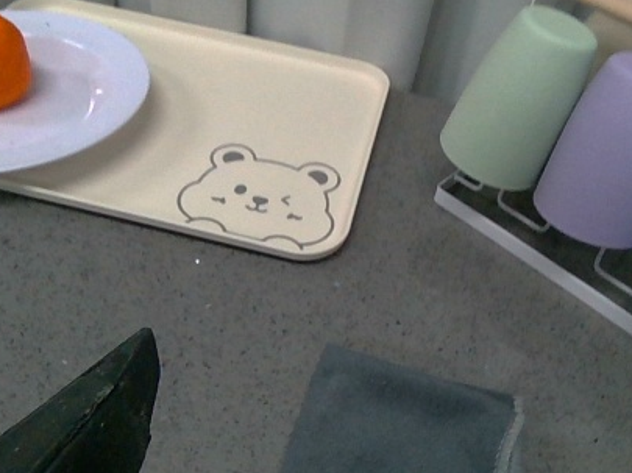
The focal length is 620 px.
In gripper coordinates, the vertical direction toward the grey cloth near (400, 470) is down.
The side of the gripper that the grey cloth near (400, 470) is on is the right.
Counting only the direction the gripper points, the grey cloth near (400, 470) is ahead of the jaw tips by 5 inches.
